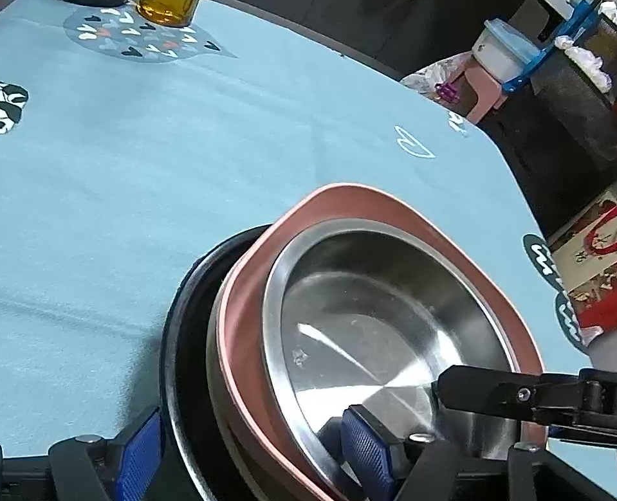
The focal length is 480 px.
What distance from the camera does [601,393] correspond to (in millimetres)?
137

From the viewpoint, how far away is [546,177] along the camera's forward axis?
1170 millimetres

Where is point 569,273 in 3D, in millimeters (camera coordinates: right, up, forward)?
(687, -40, 1134)

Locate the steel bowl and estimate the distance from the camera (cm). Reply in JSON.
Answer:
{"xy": [368, 328], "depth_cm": 20.8}

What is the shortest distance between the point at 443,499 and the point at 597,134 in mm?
1211

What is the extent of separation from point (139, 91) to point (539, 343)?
38.4cm

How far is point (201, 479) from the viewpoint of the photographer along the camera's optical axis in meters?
0.12

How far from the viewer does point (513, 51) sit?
123.5 cm

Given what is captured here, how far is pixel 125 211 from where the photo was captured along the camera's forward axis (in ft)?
0.81

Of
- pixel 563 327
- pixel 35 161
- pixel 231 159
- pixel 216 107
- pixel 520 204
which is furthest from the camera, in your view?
pixel 520 204

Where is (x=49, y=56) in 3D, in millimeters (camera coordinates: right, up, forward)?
(-184, 150, 300)

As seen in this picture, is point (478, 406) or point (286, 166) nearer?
point (478, 406)

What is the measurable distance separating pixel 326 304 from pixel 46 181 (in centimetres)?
16.3

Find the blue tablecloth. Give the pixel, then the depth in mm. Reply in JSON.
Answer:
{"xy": [43, 209], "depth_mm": 221}

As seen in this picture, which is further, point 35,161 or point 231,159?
point 231,159

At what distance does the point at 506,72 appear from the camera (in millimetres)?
1288

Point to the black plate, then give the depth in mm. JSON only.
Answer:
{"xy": [188, 389], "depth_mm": 140}

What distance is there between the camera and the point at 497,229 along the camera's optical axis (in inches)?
18.65

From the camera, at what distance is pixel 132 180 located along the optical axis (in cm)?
26.4

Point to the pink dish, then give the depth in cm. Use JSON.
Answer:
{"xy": [385, 199], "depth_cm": 21.7}

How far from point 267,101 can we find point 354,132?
89 mm
